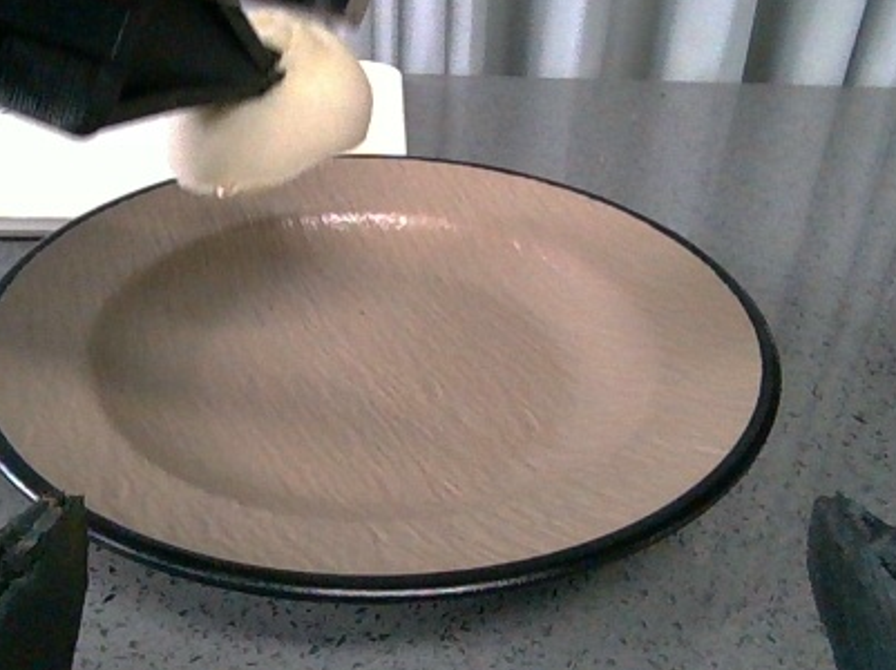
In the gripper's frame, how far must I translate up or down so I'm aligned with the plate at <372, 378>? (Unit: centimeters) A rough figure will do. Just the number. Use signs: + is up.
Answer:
-9
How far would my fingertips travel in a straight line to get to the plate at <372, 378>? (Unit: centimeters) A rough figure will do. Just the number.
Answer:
18
